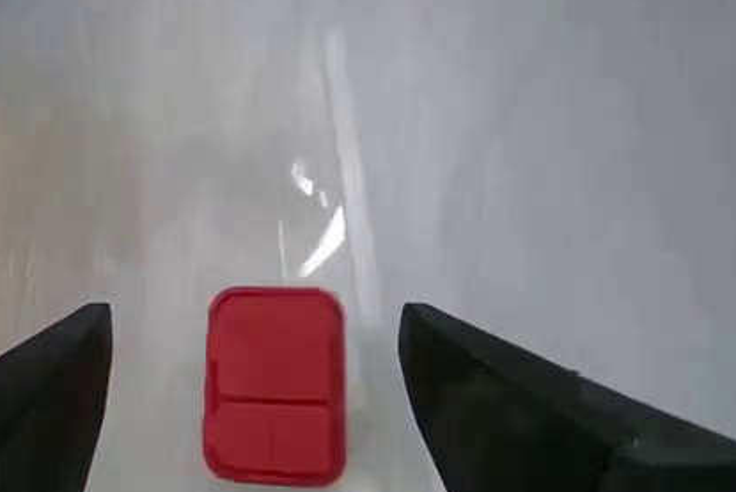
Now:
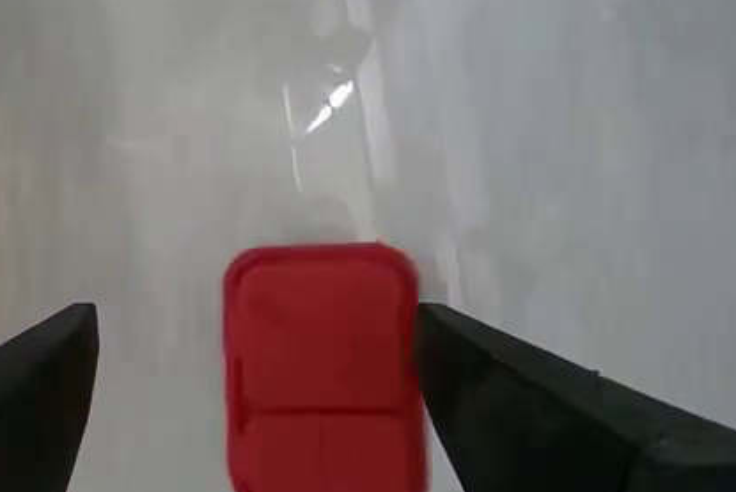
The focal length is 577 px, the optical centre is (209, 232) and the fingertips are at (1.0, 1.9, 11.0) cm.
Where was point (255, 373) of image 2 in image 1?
[227, 371]
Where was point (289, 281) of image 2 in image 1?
[255, 306]
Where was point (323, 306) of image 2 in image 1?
[277, 325]
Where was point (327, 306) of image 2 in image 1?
[280, 325]
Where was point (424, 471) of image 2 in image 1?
[343, 450]
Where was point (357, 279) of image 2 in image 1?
[303, 312]
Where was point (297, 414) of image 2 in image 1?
[255, 403]
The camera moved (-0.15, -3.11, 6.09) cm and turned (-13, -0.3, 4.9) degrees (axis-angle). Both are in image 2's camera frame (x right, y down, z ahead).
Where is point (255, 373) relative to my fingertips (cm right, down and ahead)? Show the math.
Same point in image 1: (227, 371)
Lens distortion: small
Without the rotation = (227, 371) rotated by (13, 0.3, -4.9) degrees = (235, 236)
Shift in y = 236 - 373 = -137 px
Pixels from centre = 236 - 232 = 4 px
Depth = (focal length · move down - pixels from centre · move ahead) / shift = (577 · (-3.11) - 4 · 6.09) / (-137) = (-1794.47 - 24.36) / (-137) = -1818.83 / (-137) = 13.3 cm
Right of the camera = (x - centre x) · depth / focal length = (255 - 209) · 13.3 / 577 = 1.1 cm
Down from the camera = (y - centre y) · depth / focal length = (373 - 232) · 13.3 / 577 = 3.3 cm
From the fingertips = (right, down, depth) - fingertips = (1.1, 3.3, 13.3) - (1.0, 1.9, 11.0) = (0.1, 1.4, 2.3) cm
Between the fingers? no
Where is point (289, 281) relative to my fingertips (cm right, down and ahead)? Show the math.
Same point in image 1: (255, 306)
Lens distortion: small
Without the rotation = (255, 306) rotated by (13, 0.3, -4.9) degrees = (258, 170)
Shift in y = 170 - 281 = -111 px
Pixels from centre = 170 - 232 = -62 px
Depth = (focal length · move down - pixels from centre · move ahead) / shift = (577 · (-3.11) - (-62) · 6.09) / (-111) = (-1794.47 - (-377.58)) / (-111) = -1416.89 / (-111) = 12.8 cm
Right of the camera = (x - centre x) · depth / focal length = (289 - 209) · 12.8 / 577 = 1.8 cm
Down from the camera = (y - centre y) · depth / focal length = (281 - 232) · 12.8 / 577 = 1.1 cm
From the fingertips = (right, down, depth) - fingertips = (1.8, 1.1, 12.8) - (1.0, 1.9, 11.0) = (0.8, -0.8, 1.8) cm
Between the fingers? no
